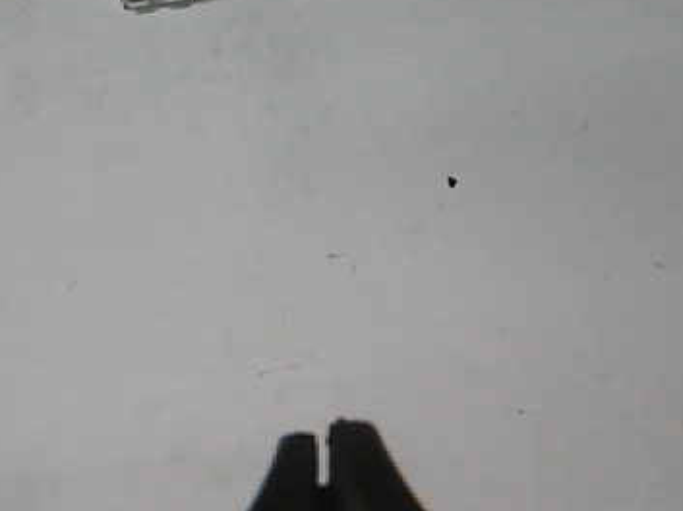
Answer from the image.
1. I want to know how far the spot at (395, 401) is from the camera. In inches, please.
It's 13.8 inches away.
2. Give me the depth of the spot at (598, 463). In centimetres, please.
Estimated at 33.2 centimetres.
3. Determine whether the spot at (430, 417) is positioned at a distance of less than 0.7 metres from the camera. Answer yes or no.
Yes.
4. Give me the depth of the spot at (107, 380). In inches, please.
The spot at (107, 380) sits about 14.5 inches away.
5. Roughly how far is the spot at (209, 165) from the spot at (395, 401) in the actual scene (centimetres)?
13.5 centimetres or so.
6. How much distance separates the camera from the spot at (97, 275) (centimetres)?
Close to 39.2 centimetres.
